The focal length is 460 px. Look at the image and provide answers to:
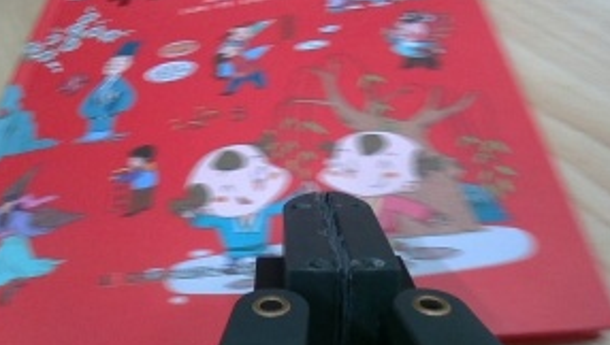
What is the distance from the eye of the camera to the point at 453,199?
119 millimetres

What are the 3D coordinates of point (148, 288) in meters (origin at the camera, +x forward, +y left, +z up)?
(0.113, 0.040, -0.029)

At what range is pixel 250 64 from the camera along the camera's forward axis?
0.524ft

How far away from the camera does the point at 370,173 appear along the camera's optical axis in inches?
4.98

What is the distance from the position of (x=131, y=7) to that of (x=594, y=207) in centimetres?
18.0

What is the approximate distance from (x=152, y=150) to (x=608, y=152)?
134 mm

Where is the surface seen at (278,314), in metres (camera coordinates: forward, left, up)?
(0.069, 0.004, -0.021)

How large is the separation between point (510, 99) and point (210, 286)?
0.099 meters

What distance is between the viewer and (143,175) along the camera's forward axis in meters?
0.136

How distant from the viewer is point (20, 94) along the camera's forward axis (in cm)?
16.8

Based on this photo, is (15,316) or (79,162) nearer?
(15,316)

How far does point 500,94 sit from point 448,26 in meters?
0.034

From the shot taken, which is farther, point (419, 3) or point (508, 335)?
point (419, 3)

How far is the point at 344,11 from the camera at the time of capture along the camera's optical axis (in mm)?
171

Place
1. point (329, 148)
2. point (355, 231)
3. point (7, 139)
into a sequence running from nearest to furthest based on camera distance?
point (355, 231), point (329, 148), point (7, 139)

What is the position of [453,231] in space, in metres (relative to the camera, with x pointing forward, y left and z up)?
(0.113, -0.036, -0.014)

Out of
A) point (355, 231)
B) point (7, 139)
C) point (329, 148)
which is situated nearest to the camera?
point (355, 231)

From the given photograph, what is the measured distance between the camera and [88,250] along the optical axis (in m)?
0.122

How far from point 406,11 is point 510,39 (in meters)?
0.038

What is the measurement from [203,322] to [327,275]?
45 mm

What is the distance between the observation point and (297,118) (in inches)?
5.59

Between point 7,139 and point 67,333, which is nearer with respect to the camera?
point 67,333

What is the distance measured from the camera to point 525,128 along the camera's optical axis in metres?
0.130
